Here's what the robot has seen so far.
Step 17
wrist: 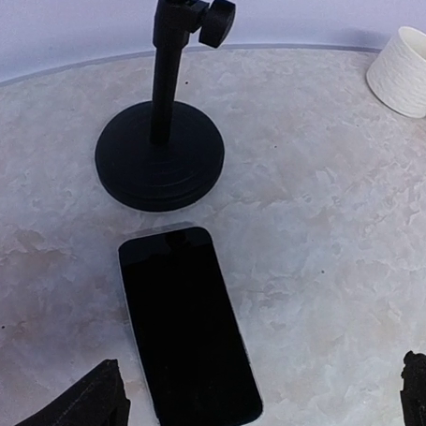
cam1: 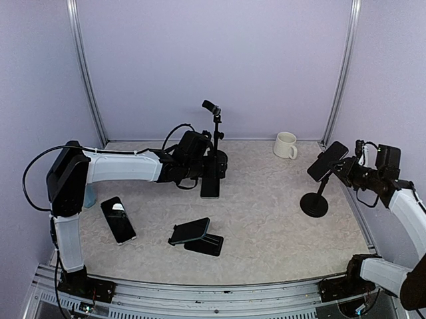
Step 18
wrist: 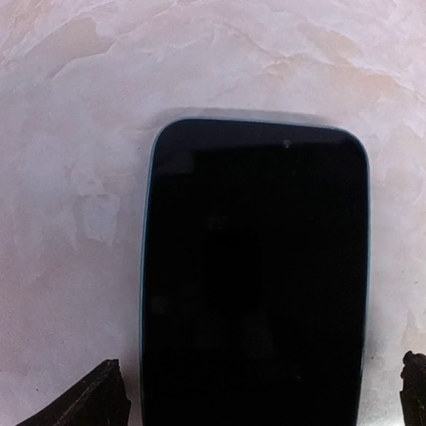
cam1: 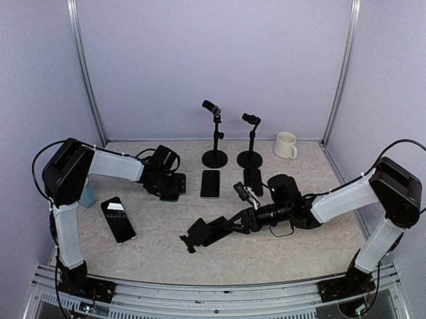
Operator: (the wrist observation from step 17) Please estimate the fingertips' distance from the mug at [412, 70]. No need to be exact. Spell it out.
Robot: Fifteen inches
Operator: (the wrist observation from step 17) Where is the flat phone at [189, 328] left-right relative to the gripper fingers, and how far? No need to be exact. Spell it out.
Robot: Left by two inches
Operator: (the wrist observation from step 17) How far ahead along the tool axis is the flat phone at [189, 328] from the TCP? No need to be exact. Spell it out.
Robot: Four inches
